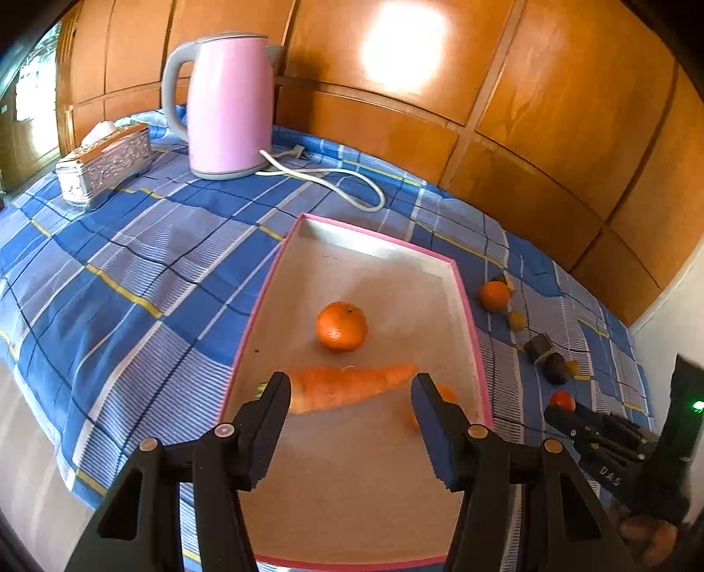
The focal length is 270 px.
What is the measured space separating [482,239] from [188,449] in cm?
46.8

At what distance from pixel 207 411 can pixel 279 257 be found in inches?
5.46

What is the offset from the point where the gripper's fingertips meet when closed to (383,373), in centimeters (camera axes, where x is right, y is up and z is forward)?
(2.4, -1.3, 5.7)

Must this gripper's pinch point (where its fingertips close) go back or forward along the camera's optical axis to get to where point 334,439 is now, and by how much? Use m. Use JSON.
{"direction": "forward", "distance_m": 0.039}

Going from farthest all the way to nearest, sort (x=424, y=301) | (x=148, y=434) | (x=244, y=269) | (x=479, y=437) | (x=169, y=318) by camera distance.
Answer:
1. (x=424, y=301)
2. (x=244, y=269)
3. (x=169, y=318)
4. (x=148, y=434)
5. (x=479, y=437)

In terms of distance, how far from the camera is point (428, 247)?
0.364 metres

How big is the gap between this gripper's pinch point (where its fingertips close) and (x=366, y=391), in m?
0.053

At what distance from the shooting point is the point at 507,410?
220 mm

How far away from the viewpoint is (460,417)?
83 millimetres

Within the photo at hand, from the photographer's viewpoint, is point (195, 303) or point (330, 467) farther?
point (195, 303)

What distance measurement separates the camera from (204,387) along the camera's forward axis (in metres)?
0.172

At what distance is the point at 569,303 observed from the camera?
0.397 m

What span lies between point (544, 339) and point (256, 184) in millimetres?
447

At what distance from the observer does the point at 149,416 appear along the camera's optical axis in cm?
14.1

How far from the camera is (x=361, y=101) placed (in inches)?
15.68

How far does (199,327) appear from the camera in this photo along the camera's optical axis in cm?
19.9

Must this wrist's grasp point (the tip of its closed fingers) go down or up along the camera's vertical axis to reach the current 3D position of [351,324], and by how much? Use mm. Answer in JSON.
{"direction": "up", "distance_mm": 22}

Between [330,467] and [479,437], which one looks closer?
[479,437]

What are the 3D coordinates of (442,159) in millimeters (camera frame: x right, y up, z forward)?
(178, 282, 441)

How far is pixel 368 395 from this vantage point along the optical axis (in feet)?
0.587

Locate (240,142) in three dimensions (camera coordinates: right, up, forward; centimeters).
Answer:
(-16.3, 24.5, 32.6)

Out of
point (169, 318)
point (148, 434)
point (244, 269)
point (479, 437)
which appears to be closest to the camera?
point (479, 437)

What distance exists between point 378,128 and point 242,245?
1.173 feet

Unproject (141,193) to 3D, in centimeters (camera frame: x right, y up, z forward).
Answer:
(-32.7, 17.7, 30.2)

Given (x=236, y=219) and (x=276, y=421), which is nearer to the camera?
(x=276, y=421)

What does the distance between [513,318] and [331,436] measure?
26.9cm

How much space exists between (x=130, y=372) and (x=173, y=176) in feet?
1.172
